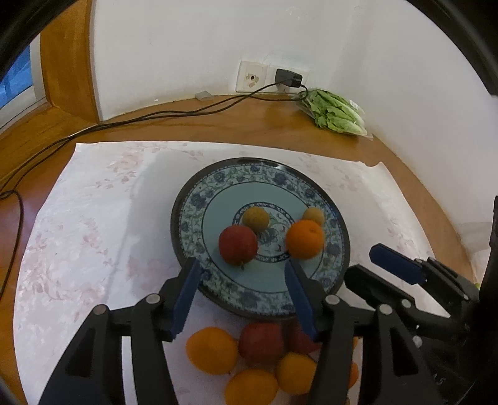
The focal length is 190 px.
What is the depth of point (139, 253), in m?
0.15
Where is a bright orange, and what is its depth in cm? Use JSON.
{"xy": [211, 349], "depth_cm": 9.3}
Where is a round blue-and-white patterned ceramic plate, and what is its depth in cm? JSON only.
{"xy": [213, 200], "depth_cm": 18.9}
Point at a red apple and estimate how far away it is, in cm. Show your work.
Location: (237, 242)
Opposite edges: (238, 224), (238, 265)
Size in the image = 265 - 224 = 41 px
Physical size: about 3.2 cm
Distance from the camera = focal length * physical size / size in the image = 190 * 3.2 / 41 = 14.8 cm
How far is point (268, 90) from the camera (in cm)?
46.1
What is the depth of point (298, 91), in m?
0.49
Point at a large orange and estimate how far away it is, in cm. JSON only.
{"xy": [305, 238], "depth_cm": 15.0}
